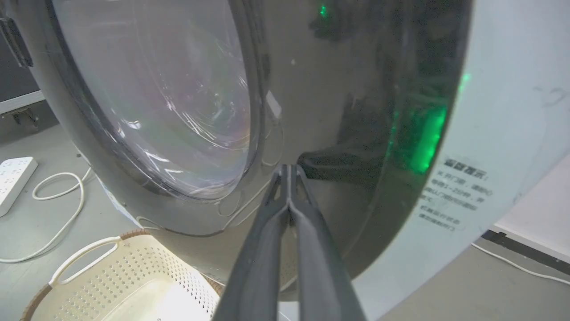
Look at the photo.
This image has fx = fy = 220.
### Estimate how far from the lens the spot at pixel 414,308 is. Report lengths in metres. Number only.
0.509

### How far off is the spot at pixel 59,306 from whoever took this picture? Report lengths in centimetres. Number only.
33.1

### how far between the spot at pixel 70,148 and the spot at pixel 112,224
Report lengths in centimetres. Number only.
47.3

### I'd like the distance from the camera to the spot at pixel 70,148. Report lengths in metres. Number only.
0.808

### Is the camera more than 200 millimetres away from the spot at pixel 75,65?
yes

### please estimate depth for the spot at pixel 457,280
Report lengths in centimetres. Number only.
57.1

